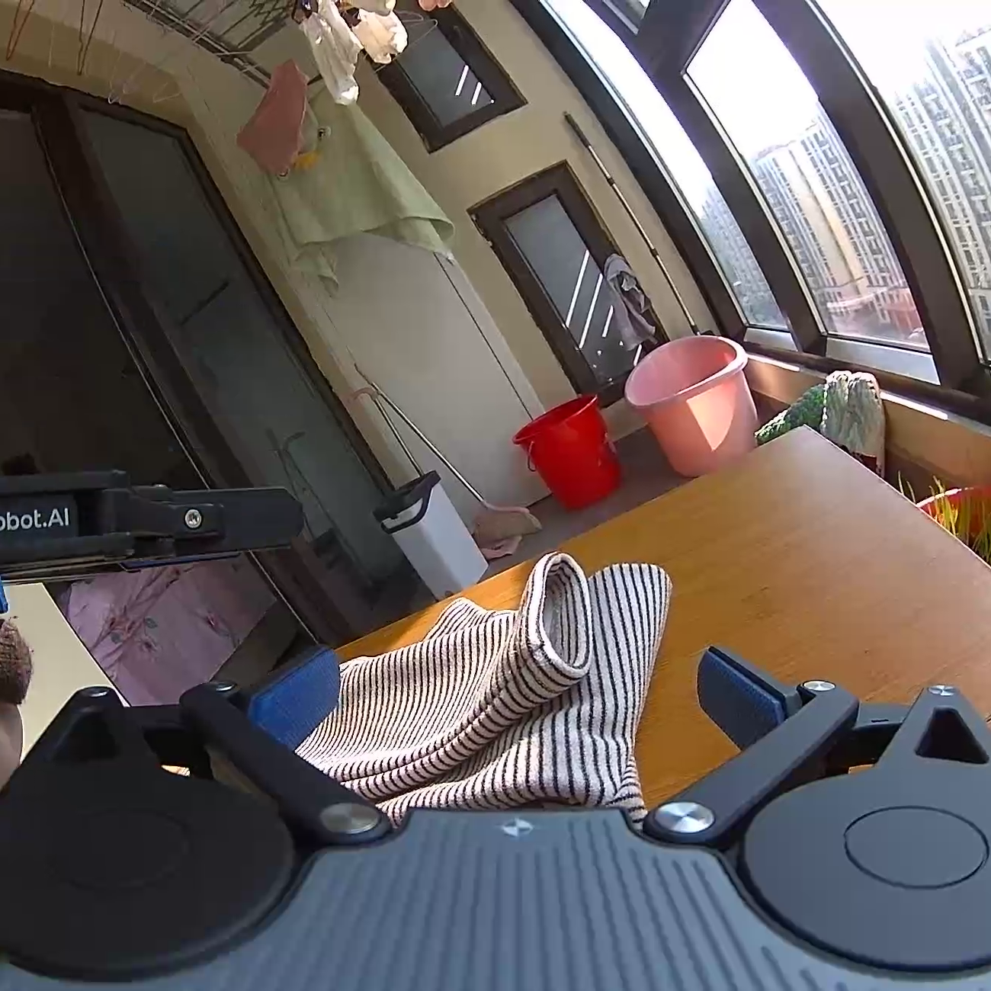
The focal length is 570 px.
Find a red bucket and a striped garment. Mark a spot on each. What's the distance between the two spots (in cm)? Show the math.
Red bucket: at (567, 445), depth ~ 194.5 cm
Striped garment: at (520, 707), depth ~ 19.3 cm
Gap across the image ~ 35.9 cm
Depth gap = 194.5 - 19.3 = 175.2 cm
Distance = sqrt(gap across the image**2 + depth gap**2) = sqrt(35.9**2 + 175.2**2) = 178.8 cm
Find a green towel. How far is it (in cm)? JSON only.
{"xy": [359, 187], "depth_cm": 166.3}
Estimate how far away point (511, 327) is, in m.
2.19
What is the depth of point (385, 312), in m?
2.12
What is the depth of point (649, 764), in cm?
18.5
